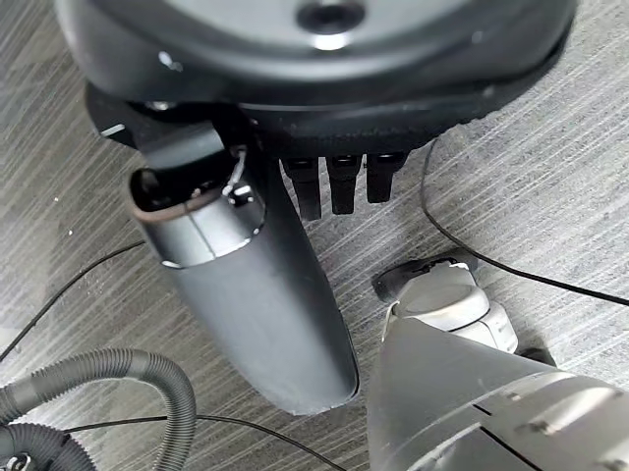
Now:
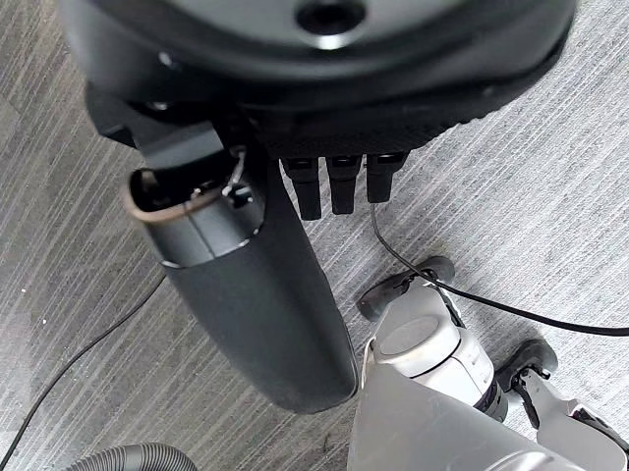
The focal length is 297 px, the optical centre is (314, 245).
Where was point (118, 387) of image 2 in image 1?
[127, 308]
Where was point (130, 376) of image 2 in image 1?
[140, 300]
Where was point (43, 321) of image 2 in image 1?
[69, 232]
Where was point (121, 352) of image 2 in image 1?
[137, 277]
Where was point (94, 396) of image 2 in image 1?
[104, 313]
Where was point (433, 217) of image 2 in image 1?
[468, 208]
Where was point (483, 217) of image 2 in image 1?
[518, 218]
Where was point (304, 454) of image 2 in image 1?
hidden
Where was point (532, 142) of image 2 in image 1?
[586, 154]
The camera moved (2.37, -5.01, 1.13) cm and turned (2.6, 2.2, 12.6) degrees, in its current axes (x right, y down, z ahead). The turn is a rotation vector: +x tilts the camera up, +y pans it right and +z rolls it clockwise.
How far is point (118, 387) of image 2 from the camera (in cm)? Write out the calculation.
Same point in image 1: (127, 308)
Lens distortion: small
Without the rotation = (127, 308) rotated by (-2.6, -2.2, -12.6) degrees = (129, 366)
Shift in y = 366 - 387 = -21 px
Pixels from centre = 366 - 245 = 121 px
Depth = (focal length × move down - pixels from centre × move ahead) / shift = (297 × (-5.01) - 121 × 1.13) / (-21) = (-1487.97 - 136.73) / (-21) = -1624.7 / (-21) = 77.4 cm
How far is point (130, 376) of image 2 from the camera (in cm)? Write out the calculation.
Same point in image 1: (140, 300)
Lens distortion: small
Without the rotation = (140, 300) rotated by (-2.6, -2.2, -12.6) degrees = (141, 355)
Shift in y = 355 - 376 = -21 px
Pixels from centre = 355 - 245 = 110 px
Depth = (focal length × move down - pixels from centre × move ahead) / shift = (297 × (-5.01) - 110 × 1.13) / (-21) = (-1487.97 - 124.3) / (-21) = -1612.27 / (-21) = 76.8 cm
